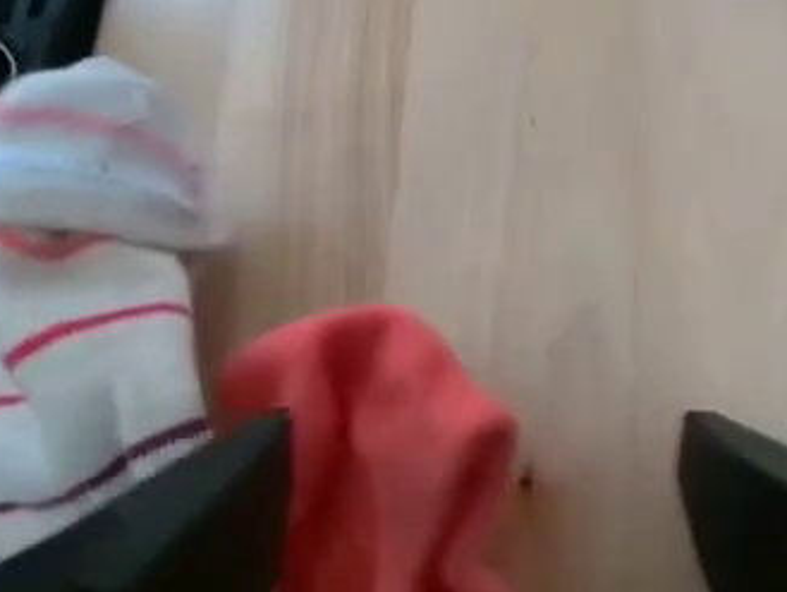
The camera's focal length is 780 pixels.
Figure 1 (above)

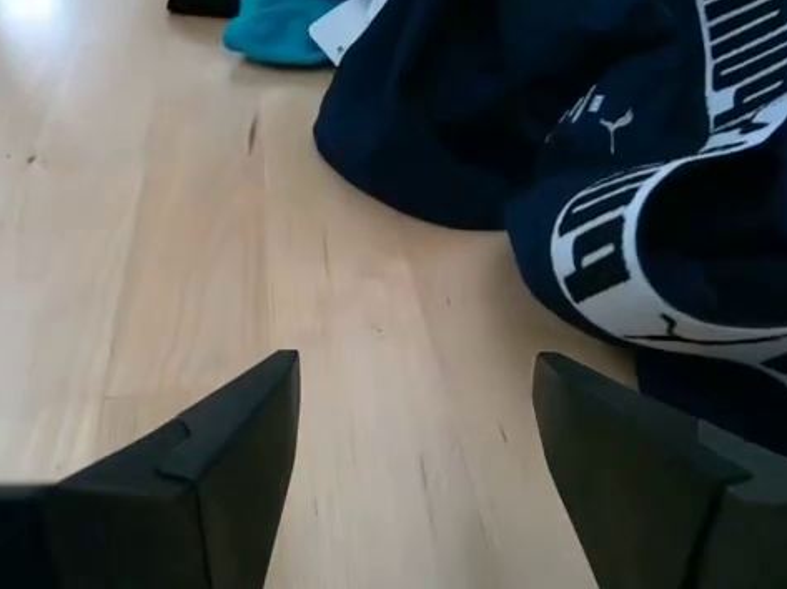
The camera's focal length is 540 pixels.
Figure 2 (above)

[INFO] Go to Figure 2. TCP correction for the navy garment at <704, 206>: 83 millimetres to the right, 25 millimetres up
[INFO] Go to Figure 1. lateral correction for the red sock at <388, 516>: left
